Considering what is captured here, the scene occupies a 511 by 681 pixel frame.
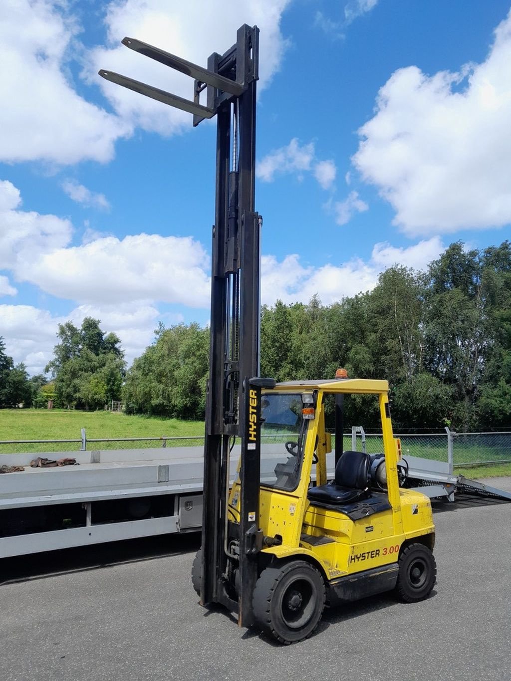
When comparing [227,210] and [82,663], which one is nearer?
[82,663]

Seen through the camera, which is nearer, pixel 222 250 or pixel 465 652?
pixel 465 652

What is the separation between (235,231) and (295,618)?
3544 mm

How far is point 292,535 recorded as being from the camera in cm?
458

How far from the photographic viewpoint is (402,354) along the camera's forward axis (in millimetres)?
27594

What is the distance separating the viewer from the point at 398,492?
5277 millimetres

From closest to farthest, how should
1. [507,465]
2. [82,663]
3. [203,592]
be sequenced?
1. [82,663]
2. [203,592]
3. [507,465]

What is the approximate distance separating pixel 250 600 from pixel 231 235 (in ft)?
10.8

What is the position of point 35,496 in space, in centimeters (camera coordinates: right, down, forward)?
(-253, 180, 608)

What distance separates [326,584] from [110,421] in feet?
139

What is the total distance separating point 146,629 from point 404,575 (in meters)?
2.55

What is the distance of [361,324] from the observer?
1134 inches

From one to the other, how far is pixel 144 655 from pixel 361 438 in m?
7.36

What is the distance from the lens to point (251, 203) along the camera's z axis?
510cm

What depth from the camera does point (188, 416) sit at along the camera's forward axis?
48688mm

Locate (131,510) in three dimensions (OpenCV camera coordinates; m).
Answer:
(-1.61, 2.22, 6.89)

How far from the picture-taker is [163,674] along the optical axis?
3.89m

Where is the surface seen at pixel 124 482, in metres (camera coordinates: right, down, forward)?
(-1.68, 1.82, 6.74)

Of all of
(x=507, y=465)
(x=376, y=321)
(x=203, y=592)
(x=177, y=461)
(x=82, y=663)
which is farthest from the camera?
(x=376, y=321)

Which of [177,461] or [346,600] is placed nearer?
[346,600]

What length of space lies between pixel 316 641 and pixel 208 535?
1.28 m

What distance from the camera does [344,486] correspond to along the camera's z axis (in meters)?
5.43

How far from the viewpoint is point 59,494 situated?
628cm
